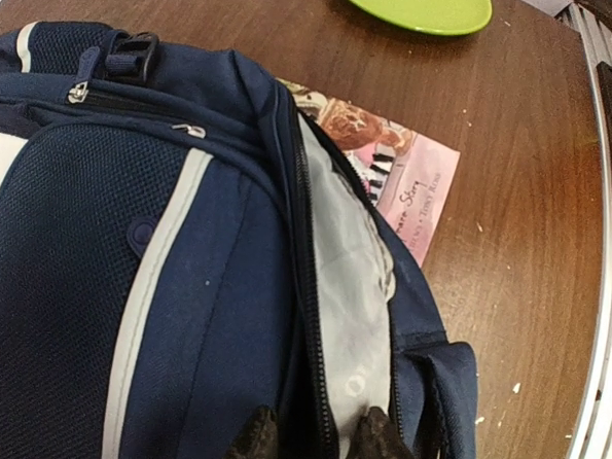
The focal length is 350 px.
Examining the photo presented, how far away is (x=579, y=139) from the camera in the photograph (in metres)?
0.226

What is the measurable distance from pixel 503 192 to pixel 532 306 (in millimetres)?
78

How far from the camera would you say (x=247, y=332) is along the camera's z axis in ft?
0.339

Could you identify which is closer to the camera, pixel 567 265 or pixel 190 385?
pixel 190 385

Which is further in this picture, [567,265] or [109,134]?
[567,265]

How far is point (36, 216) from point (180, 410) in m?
0.102

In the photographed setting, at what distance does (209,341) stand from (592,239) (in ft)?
0.887

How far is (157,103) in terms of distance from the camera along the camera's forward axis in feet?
0.510

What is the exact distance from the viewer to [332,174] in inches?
4.80

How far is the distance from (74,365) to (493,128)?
28.2 cm

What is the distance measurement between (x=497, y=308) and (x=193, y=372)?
0.175 metres

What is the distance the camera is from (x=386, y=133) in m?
0.198

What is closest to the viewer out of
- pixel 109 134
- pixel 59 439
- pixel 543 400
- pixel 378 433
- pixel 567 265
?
pixel 378 433

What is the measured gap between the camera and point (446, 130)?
0.218 meters

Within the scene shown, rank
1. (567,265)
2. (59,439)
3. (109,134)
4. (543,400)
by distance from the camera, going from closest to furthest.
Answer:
(59,439)
(109,134)
(543,400)
(567,265)

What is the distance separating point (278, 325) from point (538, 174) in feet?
0.729

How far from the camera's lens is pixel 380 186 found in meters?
0.192

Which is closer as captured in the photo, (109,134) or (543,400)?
(109,134)

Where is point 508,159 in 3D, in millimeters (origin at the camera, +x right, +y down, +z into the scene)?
(144, -52, 215)

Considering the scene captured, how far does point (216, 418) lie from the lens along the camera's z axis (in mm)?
96

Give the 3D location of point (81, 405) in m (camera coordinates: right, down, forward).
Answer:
(-0.083, 0.064, 0.097)

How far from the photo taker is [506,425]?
0.166 metres

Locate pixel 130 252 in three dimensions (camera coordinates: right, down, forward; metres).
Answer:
(-0.064, 0.008, 0.114)
